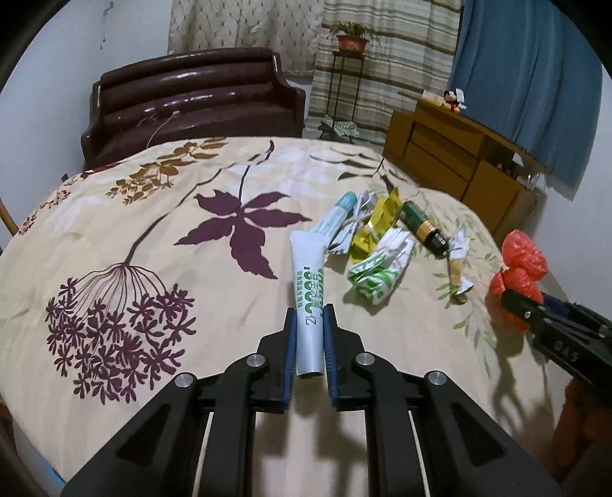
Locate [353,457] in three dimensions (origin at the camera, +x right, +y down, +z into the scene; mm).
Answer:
(25, 113, 95)

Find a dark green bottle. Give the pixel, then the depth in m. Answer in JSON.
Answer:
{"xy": [421, 226], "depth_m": 0.231}

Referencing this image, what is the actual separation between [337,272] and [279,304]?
0.188ft

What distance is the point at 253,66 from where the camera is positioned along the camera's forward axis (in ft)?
5.651

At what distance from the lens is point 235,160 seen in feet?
1.155

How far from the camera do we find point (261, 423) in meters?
0.105

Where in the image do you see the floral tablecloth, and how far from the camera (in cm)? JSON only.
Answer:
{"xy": [153, 237], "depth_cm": 19.1}

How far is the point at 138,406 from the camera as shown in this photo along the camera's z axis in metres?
0.092

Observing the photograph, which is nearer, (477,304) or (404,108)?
(477,304)

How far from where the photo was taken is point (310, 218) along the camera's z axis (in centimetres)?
23.5

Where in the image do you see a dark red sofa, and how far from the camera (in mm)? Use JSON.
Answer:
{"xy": [191, 99], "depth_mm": 1537}

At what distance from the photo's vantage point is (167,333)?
0.435ft

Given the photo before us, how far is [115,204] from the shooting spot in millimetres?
222

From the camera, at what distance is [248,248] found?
0.197 m

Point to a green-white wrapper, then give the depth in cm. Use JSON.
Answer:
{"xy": [383, 268], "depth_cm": 17.3}

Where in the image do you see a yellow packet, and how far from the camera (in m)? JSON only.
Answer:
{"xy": [377, 226], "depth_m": 0.212}

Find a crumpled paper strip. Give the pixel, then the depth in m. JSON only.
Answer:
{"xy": [457, 264], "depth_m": 0.196}

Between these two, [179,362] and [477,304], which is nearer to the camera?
[179,362]

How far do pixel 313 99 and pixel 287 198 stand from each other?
8.312 feet

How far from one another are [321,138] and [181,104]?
1436 millimetres

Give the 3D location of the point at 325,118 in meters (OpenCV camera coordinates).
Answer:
(0.160, -1.385, 2.055)

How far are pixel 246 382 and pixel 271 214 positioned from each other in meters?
0.186

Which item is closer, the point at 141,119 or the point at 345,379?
the point at 345,379
